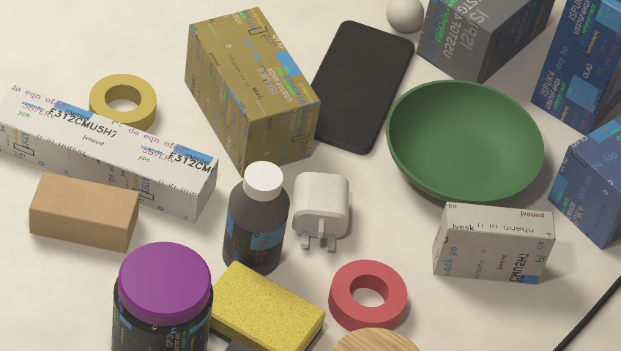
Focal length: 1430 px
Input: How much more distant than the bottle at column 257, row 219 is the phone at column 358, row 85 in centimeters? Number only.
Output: 19.9
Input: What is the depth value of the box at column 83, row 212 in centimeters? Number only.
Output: 114.1
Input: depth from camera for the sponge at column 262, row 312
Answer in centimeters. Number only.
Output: 111.1
